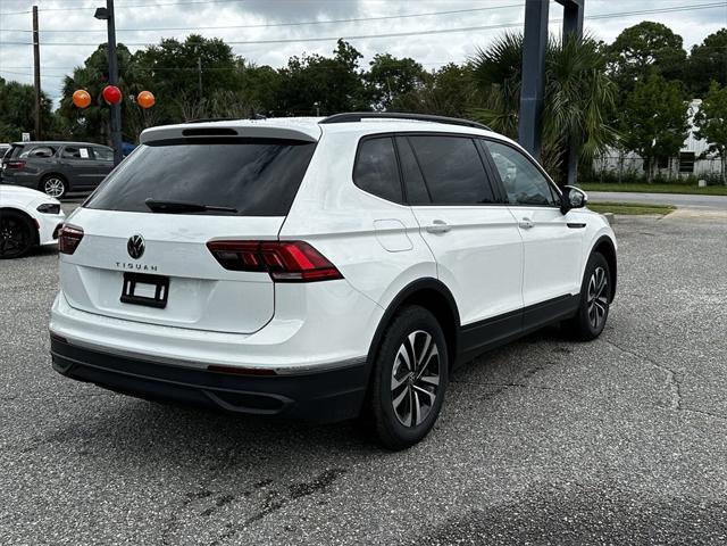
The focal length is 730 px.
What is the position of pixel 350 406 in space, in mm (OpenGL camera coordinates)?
(-61, -627, -3436)

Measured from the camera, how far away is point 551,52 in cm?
1502

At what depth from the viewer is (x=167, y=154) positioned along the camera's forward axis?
12.5 ft

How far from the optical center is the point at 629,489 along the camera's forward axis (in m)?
3.42

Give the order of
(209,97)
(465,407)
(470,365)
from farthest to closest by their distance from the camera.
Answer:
1. (209,97)
2. (470,365)
3. (465,407)

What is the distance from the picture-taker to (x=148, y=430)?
416 cm

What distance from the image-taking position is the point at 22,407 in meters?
4.52

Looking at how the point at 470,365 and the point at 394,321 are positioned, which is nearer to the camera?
the point at 394,321

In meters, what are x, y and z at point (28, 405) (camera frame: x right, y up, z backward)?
(-2.09, -0.82, -4.56)

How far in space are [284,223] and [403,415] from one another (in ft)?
4.19

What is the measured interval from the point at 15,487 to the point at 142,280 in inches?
44.6

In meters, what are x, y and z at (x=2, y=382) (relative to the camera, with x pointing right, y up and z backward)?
(-2.47, -0.75, -5.02)

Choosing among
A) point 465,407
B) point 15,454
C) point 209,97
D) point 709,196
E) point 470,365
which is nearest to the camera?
point 15,454

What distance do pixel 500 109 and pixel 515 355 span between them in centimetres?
1091

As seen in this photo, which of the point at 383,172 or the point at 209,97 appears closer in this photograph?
the point at 383,172

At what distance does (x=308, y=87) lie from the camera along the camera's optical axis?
251ft

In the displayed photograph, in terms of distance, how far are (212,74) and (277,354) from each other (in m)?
78.1

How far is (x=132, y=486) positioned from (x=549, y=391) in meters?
2.73

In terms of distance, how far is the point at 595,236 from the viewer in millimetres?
6043

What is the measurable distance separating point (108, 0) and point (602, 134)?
11861 mm

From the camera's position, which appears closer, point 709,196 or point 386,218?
point 386,218

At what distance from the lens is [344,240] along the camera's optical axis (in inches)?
133

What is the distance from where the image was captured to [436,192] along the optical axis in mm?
4152
